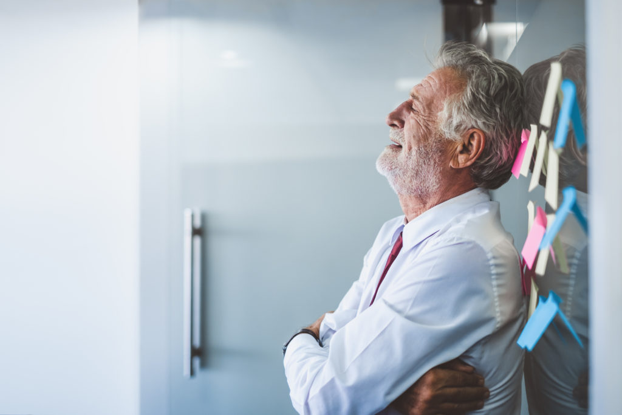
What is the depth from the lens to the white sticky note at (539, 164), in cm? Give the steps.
Opposite edges: (543, 130), (531, 191)
Actual size across the view ≈ 11.0 cm
Size in the image = √((543 - 531)² + (191 - 130)²) = 62 px
Focal length ≈ 440 px
Distance = focal length · actual size / size in the image = 440 · 11.0 / 62 = 78.1 cm
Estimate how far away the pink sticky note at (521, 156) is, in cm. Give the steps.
Opposite edges: (526, 129), (514, 176)
Actual size across the view ≈ 10.3 cm
Size in the image = √((526 - 514)² + (176 - 129)²) = 49 px
Distance = focal length · actual size / size in the image = 440 · 10.3 / 49 = 92.5 cm
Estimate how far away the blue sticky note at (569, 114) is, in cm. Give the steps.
Opposite edges: (563, 79), (563, 147)
Actual size across the view ≈ 9.5 cm
Size in the image = 147 - 79 = 68 px
Distance = focal length · actual size / size in the image = 440 · 9.5 / 68 = 61.5 cm
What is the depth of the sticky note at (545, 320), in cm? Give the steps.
Opposite edges: (517, 342), (582, 342)
Actual size across the view ≈ 11.3 cm
Size in the image = 582 - 517 = 65 px
Distance = focal length · actual size / size in the image = 440 · 11.3 / 65 = 76.5 cm
